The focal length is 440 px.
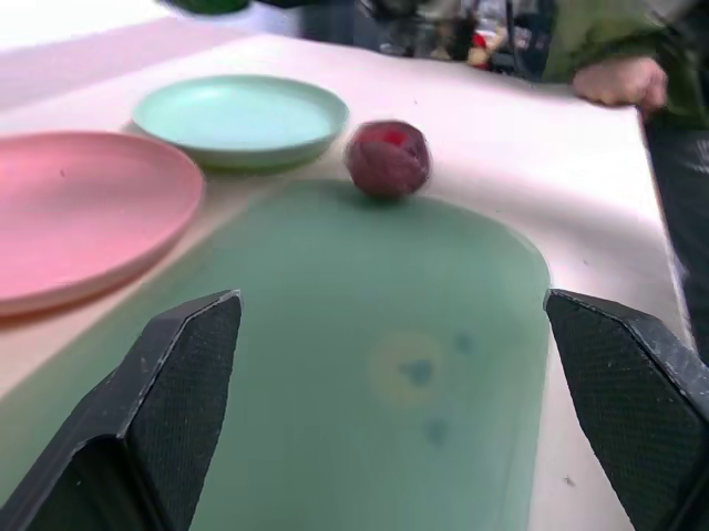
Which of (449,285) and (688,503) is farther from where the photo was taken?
(449,285)

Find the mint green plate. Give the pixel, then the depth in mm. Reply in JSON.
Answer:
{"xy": [238, 117], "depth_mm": 434}

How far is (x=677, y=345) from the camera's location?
0.07 meters

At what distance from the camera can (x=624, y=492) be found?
0.236ft

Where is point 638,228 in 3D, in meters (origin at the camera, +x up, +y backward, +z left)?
(0.030, -0.329, -0.216)

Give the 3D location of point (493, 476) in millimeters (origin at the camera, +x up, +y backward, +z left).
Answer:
(-83, -172, -55)

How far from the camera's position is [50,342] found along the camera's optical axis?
212 millimetres

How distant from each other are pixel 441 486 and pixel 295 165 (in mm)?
280

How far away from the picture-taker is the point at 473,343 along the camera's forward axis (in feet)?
0.74

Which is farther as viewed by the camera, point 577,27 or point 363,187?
point 577,27

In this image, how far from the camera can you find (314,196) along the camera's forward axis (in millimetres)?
331

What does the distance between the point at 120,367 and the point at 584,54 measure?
697mm

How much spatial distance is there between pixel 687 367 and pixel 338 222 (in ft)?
0.83

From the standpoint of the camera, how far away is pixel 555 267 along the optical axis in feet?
0.92

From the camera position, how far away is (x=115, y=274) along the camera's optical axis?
23.6 cm

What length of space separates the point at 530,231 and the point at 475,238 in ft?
0.15

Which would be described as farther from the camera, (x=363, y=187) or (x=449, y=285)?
(x=363, y=187)

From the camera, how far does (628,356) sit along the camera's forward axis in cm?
7.1
